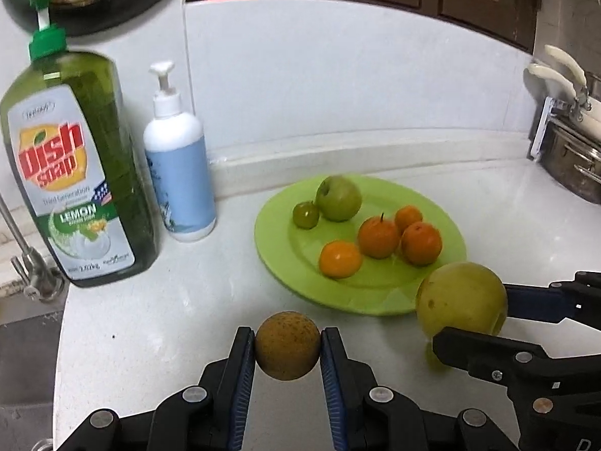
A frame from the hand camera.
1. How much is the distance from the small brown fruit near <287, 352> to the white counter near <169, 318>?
My estimate is 18.1 centimetres.
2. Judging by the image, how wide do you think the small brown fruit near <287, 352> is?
2.5 centimetres wide.
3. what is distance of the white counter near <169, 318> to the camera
Somewhere near 25.5 centimetres.
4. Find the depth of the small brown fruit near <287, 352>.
The camera is 10.7 centimetres from the small brown fruit near <287, 352>.
